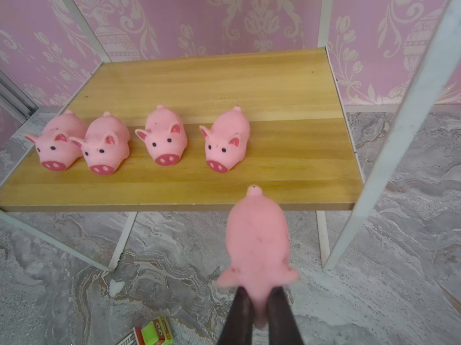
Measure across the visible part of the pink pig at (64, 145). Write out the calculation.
Actual span ≈ 3.8 cm
Edge pixels: (50, 121), (74, 161)
Span in the image = √((74 - 50)² + (161 - 121)²) = 47 px
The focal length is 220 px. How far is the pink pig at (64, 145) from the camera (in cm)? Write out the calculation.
Distance from the camera = focal length × actual span / span in the image = 220 × 3.8 / 47 = 17.8 cm
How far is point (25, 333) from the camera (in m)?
0.26
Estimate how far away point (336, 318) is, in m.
0.25
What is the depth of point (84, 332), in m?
0.26
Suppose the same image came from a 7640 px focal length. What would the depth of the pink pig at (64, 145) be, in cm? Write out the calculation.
Distance from the camera = focal length × actual span / span in the image = 7640 × 3.8 / 47 = 617.7 cm
